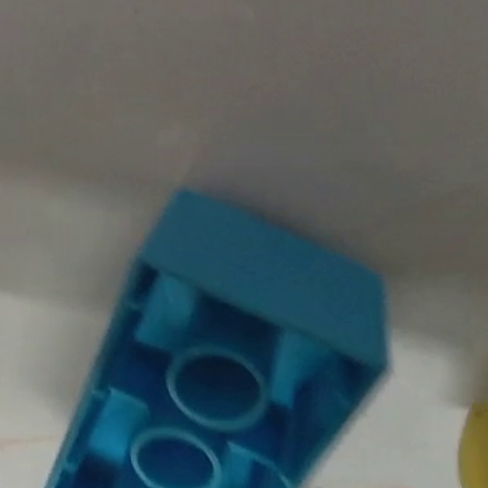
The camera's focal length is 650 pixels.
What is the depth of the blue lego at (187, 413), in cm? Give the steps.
Physical span ~ 3.0 cm
Edges: (94, 370), (309, 470)
Span in pixels = sqrt((309 - 94)**2 + (470 - 370)**2) = 237 px
Depth = focal length * physical span / span in pixels = 650 * 3.0 / 237 = 8.2 cm
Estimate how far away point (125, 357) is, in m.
0.086
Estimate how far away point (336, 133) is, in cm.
8.6
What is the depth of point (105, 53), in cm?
8.9
